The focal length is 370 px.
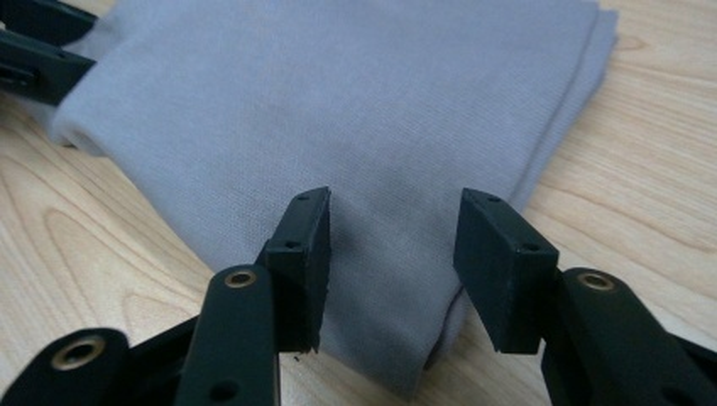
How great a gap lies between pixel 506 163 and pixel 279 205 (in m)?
0.075

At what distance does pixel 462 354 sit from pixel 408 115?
83mm

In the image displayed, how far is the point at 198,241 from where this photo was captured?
4.46 inches

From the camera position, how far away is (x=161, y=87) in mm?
151

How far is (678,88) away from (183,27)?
0.222 meters

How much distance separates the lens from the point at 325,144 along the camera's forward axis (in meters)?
0.131

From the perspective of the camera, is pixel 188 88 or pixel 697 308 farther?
pixel 188 88

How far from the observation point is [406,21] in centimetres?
17.5

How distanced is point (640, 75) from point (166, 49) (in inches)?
8.33

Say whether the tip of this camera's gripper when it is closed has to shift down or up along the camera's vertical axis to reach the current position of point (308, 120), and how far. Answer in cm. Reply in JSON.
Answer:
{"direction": "up", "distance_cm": 3.7}

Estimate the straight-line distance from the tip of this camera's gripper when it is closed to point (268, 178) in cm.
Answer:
4.3

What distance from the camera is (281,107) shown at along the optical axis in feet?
0.472

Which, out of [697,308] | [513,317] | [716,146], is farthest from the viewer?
[716,146]

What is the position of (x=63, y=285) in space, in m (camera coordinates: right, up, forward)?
(-0.106, -0.030, 0.131)

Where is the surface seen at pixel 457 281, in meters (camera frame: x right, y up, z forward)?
(0.027, -0.021, 0.099)

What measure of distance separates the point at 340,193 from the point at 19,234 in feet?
0.430

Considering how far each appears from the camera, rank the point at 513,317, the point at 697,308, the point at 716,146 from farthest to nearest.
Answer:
1. the point at 716,146
2. the point at 697,308
3. the point at 513,317

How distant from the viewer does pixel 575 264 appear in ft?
0.396

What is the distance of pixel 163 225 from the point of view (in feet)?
0.464

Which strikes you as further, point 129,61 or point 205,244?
point 129,61

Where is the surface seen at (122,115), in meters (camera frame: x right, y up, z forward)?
(-0.090, 0.033, 0.140)

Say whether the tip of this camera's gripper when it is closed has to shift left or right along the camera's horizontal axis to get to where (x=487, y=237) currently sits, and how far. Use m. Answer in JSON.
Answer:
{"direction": "right", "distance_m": 0.019}

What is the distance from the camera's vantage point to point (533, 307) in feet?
0.231

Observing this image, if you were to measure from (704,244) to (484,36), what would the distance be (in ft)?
0.381

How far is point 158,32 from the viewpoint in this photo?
16.8 centimetres

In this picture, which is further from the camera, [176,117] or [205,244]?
[176,117]

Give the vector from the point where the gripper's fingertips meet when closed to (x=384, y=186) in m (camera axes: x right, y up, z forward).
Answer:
(0.000, 0.012, 0.007)
